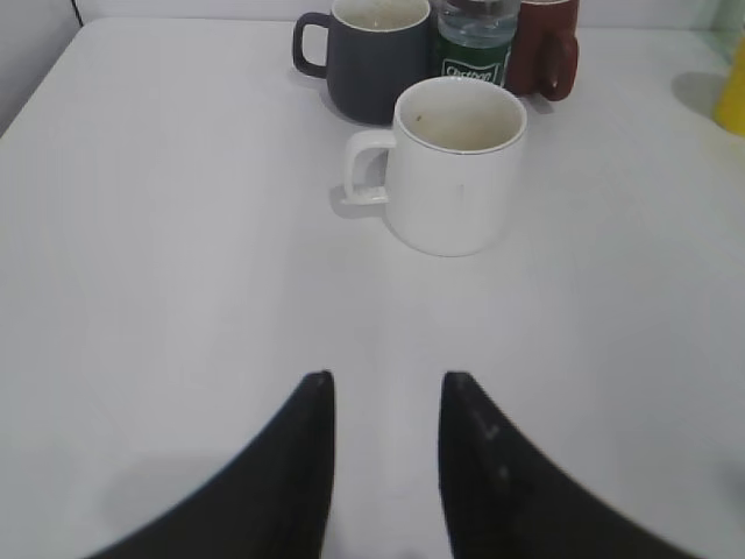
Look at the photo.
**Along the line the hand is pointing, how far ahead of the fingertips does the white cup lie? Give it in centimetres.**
22.9

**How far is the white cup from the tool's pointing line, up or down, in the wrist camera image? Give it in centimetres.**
0.9 up

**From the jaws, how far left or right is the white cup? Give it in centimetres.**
4.4 to the right

